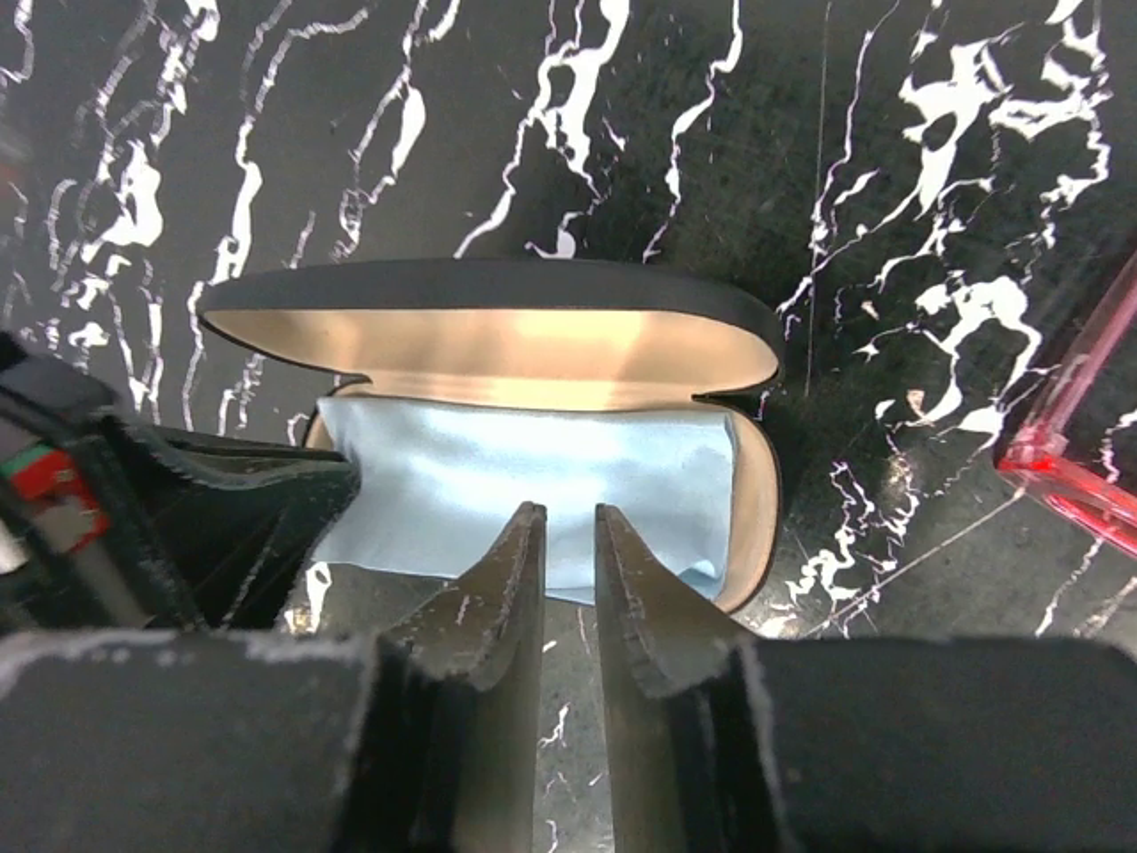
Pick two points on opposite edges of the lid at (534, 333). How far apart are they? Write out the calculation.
True size ≈ 15.3 cm
Opposite edges: (206, 323), (781, 342)
Size in the image = √((781 - 206)² + (342 - 323)²) = 575 px
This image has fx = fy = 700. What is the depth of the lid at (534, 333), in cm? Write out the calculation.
Depth = focal length × true size / size in the image = 700 × 15.3 / 575 = 18.6 cm
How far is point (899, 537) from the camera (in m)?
0.189
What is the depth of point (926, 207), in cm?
17.7
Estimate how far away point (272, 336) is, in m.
0.198
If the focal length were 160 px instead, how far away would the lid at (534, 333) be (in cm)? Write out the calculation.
Depth = focal length × true size / size in the image = 160 × 15.3 / 575 = 4.3 cm
